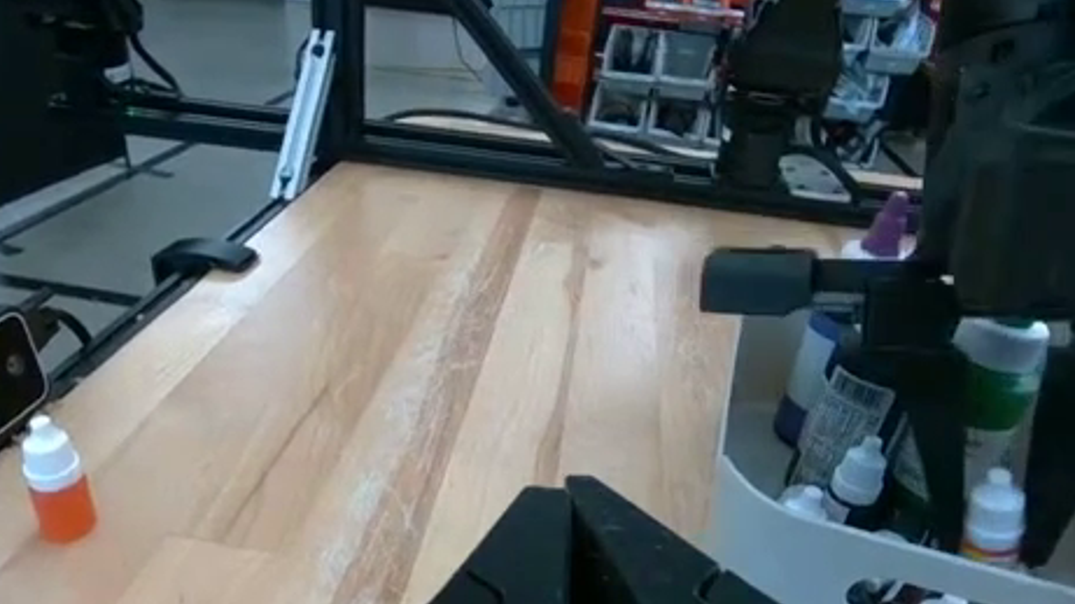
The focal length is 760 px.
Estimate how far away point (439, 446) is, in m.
0.34
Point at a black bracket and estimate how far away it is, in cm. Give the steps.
Position in the image: (190, 257)
Edge pixels: (151, 263), (253, 251)
Apparent size = sqrt((253 - 151)^2 + (263 - 251)^2) = 103 px
Physical size ≈ 6.3 cm
Distance from the camera = focal length * physical size / apparent size = 760 * 6.3 / 103 = 46.5 cm
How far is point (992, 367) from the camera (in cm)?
26.3
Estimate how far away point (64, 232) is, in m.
2.38
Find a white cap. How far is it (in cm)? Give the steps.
Position in the image: (50, 455)
Edge pixels: (47, 417), (54, 491)
Apparent size = sqrt((54 - 47)^2 + (491 - 417)^2) = 74 px
Physical size ≈ 2.6 cm
Distance from the camera = focal length * physical size / apparent size = 760 * 2.6 / 74 = 26.7 cm
